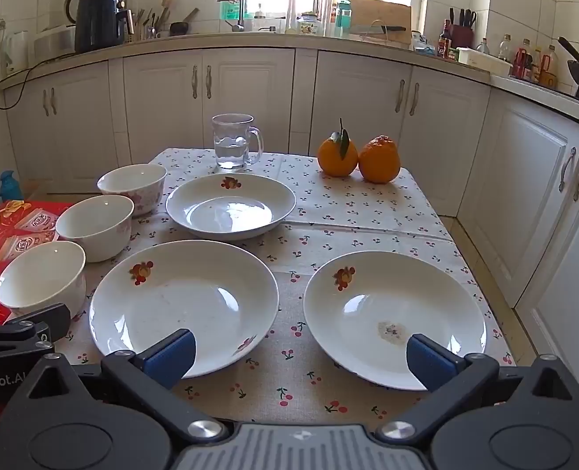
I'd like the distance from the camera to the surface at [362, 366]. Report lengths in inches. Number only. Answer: 10.5
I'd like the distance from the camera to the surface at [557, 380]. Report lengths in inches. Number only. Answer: 2.3
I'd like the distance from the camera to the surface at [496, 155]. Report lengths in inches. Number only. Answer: 44.7
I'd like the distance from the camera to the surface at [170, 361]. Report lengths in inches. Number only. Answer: 4.1
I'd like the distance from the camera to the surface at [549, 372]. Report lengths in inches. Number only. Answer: 2.5
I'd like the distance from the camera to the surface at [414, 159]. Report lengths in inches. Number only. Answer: 53.6
